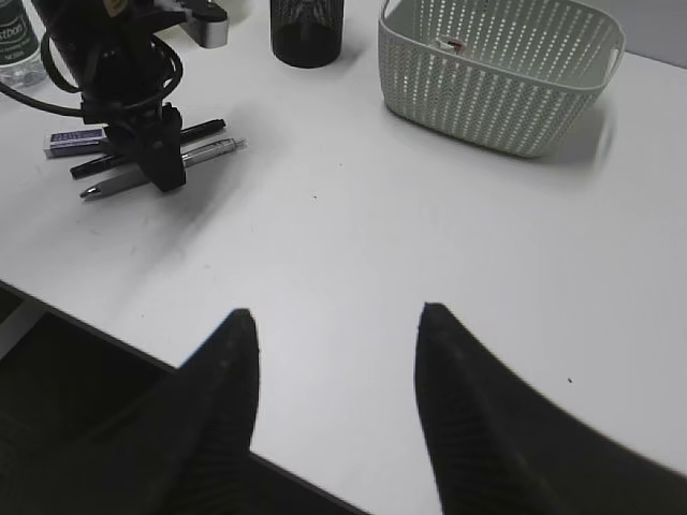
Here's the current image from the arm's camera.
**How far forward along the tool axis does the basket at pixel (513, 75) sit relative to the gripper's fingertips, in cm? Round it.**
33 centimetres

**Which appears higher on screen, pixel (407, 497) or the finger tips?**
The finger tips

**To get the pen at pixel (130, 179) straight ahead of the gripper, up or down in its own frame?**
Down

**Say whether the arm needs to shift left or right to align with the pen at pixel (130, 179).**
Left

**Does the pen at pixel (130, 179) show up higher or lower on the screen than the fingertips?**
Higher

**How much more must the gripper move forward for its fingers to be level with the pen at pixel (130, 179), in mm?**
328 millimetres

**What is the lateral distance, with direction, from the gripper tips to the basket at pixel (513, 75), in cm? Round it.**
14 centimetres to the right

